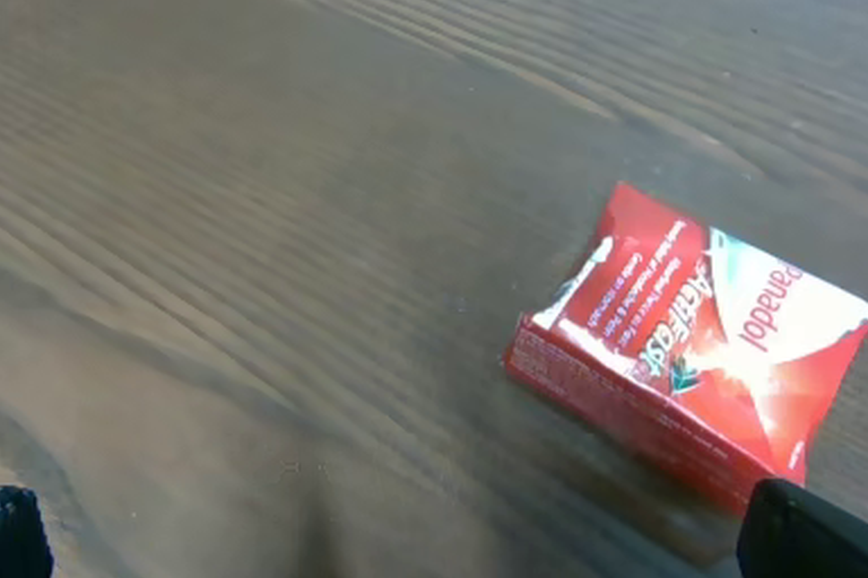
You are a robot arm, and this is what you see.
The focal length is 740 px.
From the hand's current position, the red box at (690, 344) is to the right.
The approach depth from the fingertips to the red box at (690, 344) is about 101 millimeters.
